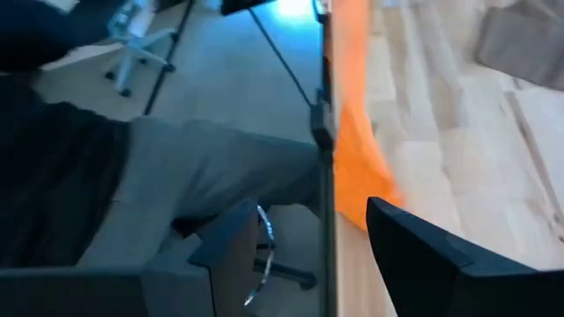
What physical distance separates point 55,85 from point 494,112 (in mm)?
3290

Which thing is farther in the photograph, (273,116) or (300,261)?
(273,116)

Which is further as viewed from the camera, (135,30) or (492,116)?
(135,30)

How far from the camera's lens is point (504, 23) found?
0.426 metres

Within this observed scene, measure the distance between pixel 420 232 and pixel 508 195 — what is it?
31.9 centimetres

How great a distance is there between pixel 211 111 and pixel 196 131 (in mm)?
1153

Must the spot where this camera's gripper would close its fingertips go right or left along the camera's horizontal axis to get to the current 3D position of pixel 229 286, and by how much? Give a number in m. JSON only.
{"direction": "left", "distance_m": 0.025}

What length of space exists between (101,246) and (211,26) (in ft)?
6.734

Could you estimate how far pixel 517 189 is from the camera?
31.3 cm

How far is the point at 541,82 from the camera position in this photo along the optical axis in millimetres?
363

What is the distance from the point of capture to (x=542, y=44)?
1.274 ft

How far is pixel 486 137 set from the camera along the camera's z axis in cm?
35.3

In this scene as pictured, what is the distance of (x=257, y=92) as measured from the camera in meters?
1.620

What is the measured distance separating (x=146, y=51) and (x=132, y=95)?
35.3cm

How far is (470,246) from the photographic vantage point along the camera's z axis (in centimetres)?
6.7

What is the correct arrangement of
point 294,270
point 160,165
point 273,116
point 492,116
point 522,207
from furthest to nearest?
point 273,116
point 294,270
point 160,165
point 492,116
point 522,207

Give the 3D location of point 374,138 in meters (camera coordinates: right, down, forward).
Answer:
(0.125, -0.029, 0.405)

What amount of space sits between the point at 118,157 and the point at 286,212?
742 millimetres

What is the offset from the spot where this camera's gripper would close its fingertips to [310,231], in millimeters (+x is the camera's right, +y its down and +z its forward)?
(81, 259, 994)

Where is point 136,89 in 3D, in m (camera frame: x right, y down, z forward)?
(-1.098, -0.510, 2.064)

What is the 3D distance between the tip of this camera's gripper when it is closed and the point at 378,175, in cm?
27.2

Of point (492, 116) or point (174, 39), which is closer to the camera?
point (492, 116)

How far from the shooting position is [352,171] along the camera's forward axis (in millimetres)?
384

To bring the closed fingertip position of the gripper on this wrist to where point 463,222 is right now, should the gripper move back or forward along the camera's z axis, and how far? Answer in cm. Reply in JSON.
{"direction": "forward", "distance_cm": 20.7}

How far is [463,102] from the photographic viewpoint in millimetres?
386

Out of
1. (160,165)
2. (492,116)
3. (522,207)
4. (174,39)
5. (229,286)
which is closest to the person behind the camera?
(229,286)

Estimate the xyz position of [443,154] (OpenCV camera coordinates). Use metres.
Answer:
(0.199, -0.006, 0.360)
